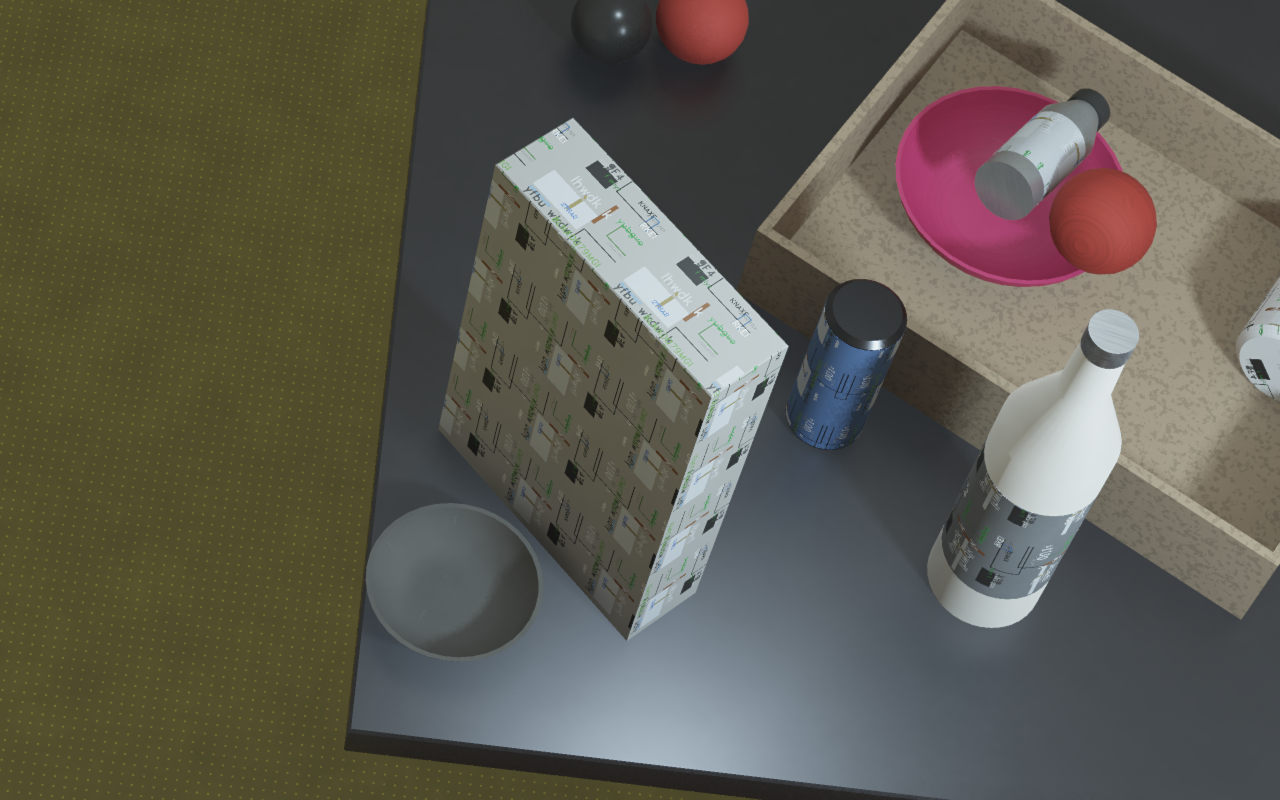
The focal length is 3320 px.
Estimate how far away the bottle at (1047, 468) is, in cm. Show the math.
Actual size ≈ 7.5 cm
Edges: (988, 435), (1096, 496)
Size in pixels = √((1096 − 988)² + (496 − 435)²) = 124 px
Depth = focal length × actual size ÷ size in pixels = 3320 × 7.5 ÷ 124 = 200.8 cm
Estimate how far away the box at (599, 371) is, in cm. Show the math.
Actual size ≈ 22.5 cm
Edges: (480, 237), (724, 512)
Size in pixels = √((724 − 480)² + (512 − 237)²) = 368 px
Depth = focal length × actual size ÷ size in pixels = 3320 × 22.5 ÷ 368 = 203.0 cm
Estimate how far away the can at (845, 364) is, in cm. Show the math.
Actual size ≈ 5.2 cm
Edges: (807, 349), (883, 379)
Size in pixels = √((883 − 807)² + (379 − 349)²) = 82 px
Depth = focal length × actual size ÷ size in pixels = 3320 × 5.2 ÷ 82 = 210.5 cm
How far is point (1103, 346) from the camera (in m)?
1.900
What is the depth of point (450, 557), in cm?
210.0
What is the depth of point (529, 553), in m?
2.085
